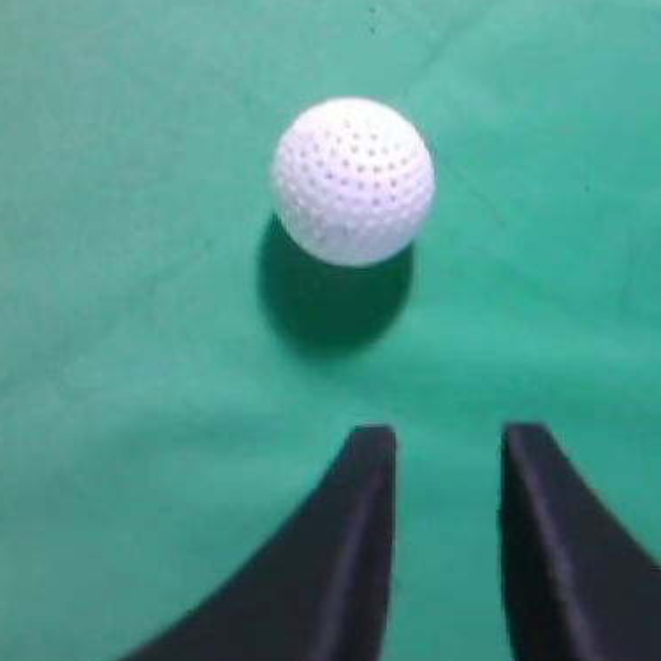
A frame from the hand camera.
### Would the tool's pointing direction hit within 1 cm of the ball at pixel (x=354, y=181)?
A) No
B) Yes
A

